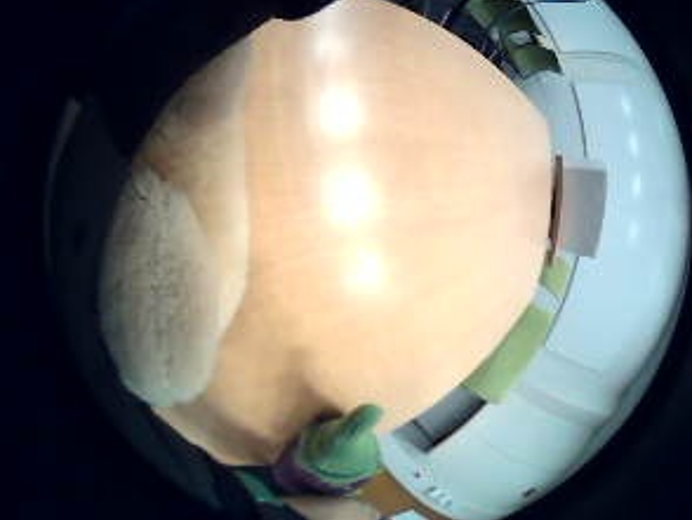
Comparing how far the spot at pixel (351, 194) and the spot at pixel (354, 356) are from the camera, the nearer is the spot at pixel (351, 194).
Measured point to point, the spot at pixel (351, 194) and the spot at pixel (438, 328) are 10.7 centimeters apart.
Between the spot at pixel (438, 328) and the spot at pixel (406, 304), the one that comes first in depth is the spot at pixel (406, 304).
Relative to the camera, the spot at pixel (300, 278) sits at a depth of 6.2 centimeters.
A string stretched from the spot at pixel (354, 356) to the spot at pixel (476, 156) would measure 13.3 centimeters.
